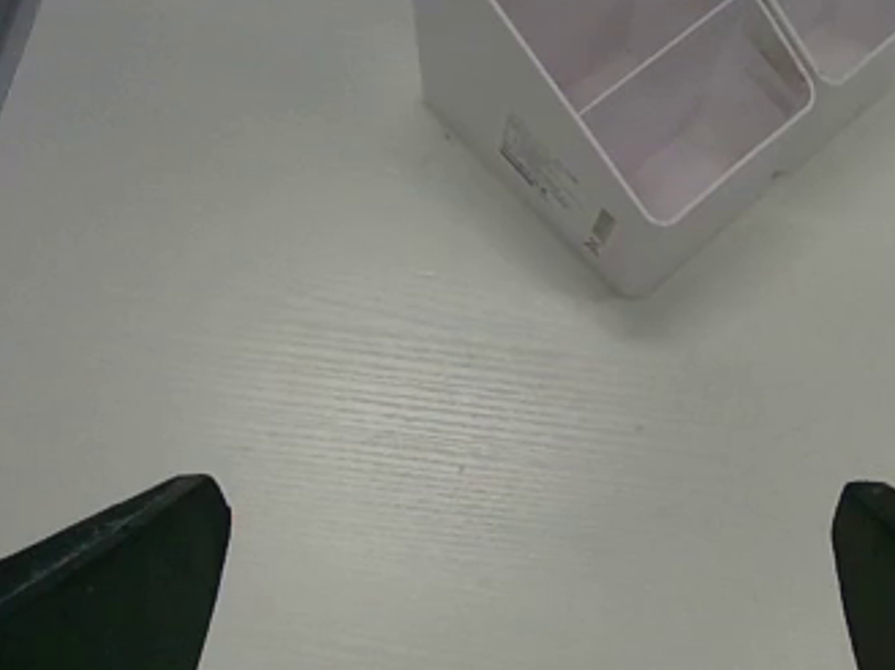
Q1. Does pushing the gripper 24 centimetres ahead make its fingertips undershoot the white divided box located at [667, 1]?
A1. Yes.

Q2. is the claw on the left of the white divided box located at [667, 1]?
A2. Yes.

